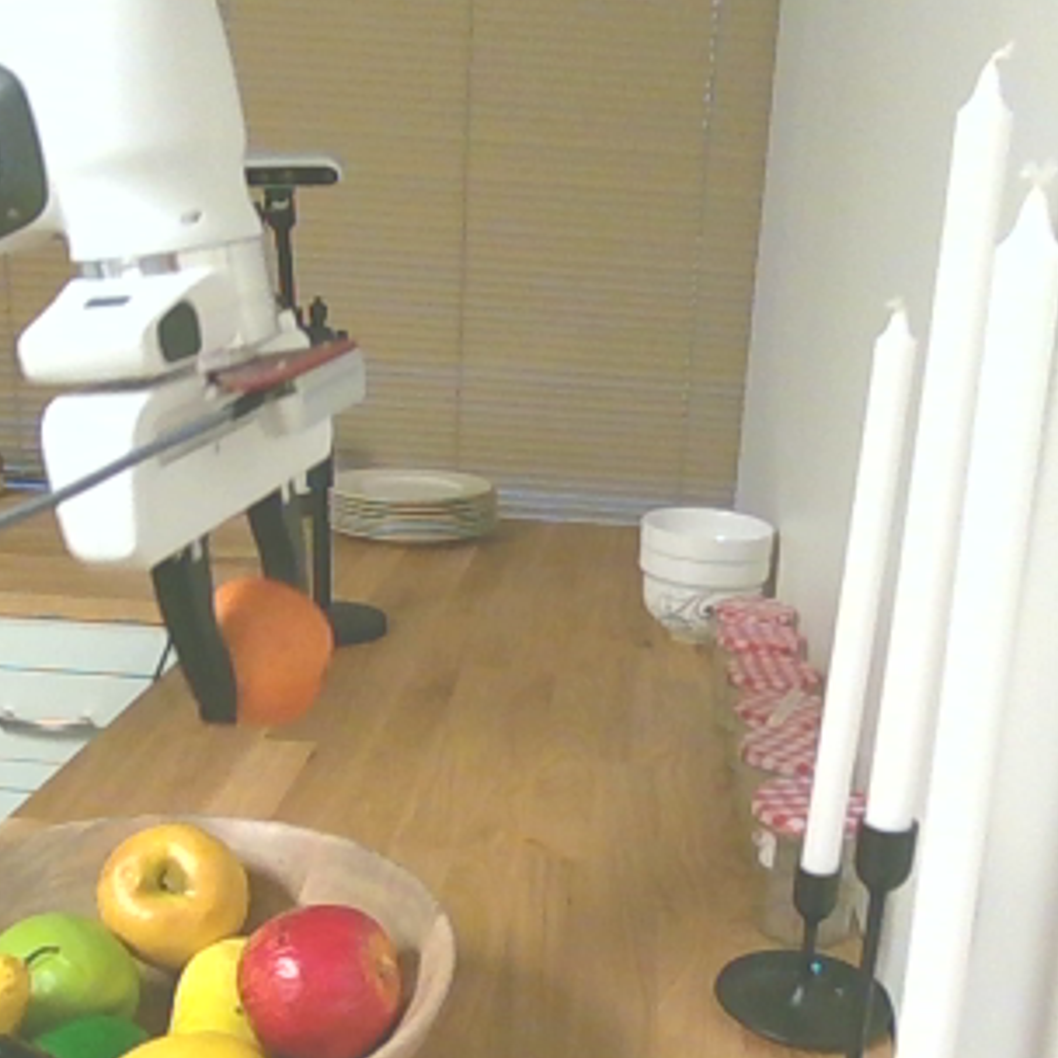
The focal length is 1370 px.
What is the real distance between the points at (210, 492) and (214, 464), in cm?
1.4
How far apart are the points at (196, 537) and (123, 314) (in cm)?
11.4
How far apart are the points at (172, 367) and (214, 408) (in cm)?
5.4
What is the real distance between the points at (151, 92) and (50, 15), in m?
0.050
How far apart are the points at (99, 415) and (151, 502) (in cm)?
4.4
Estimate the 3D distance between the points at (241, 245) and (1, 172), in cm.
10.6
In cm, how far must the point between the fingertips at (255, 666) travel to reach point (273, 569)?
5.4
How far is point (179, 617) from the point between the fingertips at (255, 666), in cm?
6.8
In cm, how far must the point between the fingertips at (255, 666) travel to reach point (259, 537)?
6.9
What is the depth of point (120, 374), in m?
0.586
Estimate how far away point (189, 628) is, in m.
0.669
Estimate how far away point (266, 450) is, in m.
0.694
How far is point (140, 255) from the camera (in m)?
0.602
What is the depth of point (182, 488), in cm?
62.6
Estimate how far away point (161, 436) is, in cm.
61.5
